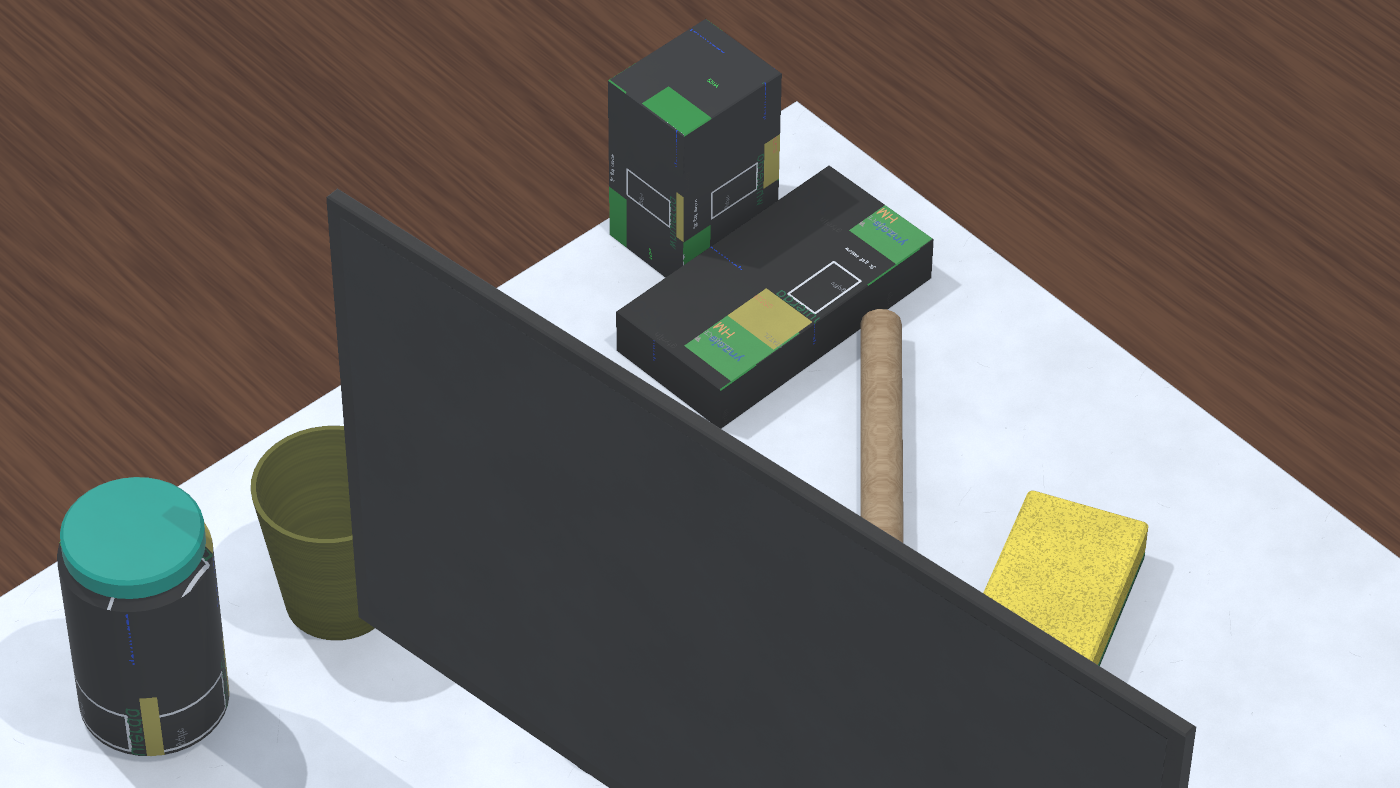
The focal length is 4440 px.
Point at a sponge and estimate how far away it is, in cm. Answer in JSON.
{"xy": [1069, 570], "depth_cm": 254.3}
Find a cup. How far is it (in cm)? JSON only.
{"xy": [310, 530], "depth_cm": 256.0}
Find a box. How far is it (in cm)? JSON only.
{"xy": [773, 296], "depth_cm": 268.1}
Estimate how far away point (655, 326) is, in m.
2.664
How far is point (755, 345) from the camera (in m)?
2.653
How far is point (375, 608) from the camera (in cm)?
238.6
